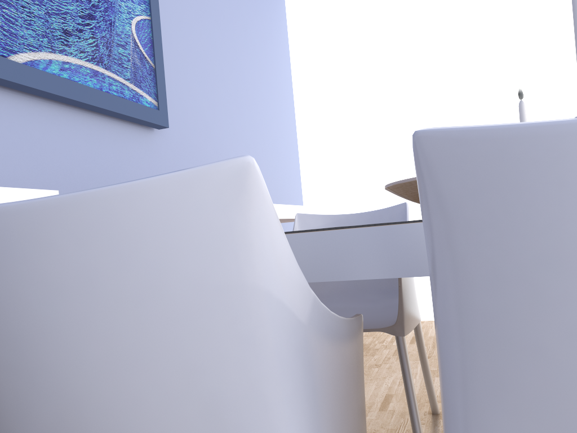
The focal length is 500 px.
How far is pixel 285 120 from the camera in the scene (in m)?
3.69

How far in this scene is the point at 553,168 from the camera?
32cm

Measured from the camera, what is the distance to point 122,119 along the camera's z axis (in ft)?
6.10

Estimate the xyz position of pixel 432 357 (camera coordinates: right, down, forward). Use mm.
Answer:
(753, 738, 2613)

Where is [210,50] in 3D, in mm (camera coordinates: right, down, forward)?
(-413, -878, 2644)

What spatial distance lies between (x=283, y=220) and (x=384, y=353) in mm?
978

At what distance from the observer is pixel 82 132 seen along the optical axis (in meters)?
1.69

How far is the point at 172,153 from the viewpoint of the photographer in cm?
220

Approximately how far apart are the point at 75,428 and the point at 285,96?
344cm

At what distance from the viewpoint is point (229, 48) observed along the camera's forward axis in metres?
2.87

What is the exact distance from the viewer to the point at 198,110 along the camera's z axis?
246 cm

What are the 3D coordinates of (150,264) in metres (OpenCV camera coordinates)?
(-0.12, 0.04, 0.44)

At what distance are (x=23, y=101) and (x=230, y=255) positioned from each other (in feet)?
4.32

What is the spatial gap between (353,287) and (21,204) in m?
1.55

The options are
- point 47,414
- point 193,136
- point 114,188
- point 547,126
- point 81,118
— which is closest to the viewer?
point 547,126

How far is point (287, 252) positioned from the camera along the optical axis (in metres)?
0.49

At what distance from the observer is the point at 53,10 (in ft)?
5.00

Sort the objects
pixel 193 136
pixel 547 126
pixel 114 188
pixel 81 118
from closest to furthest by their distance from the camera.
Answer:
pixel 547 126, pixel 114 188, pixel 81 118, pixel 193 136

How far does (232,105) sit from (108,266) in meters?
2.50

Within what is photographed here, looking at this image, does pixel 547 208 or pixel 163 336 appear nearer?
pixel 547 208

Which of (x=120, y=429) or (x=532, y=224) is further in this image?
(x=120, y=429)

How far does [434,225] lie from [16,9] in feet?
4.75
